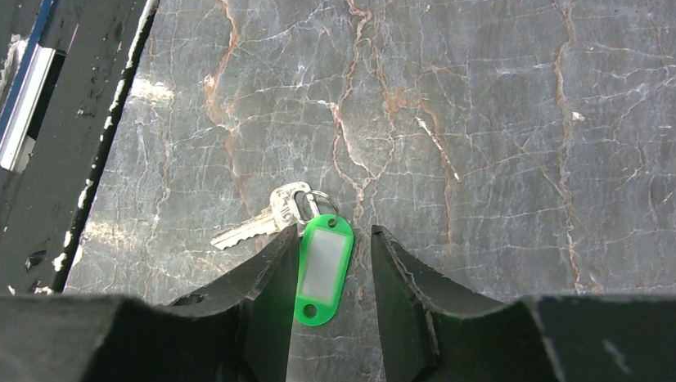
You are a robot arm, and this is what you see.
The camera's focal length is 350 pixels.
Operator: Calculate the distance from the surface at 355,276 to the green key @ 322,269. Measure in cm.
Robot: Straight line: 1.5cm.
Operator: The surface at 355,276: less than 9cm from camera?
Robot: No
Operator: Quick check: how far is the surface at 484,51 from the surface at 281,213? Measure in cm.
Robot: The distance is about 11.7cm.
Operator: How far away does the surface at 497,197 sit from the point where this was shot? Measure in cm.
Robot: Looks like 14.9cm.
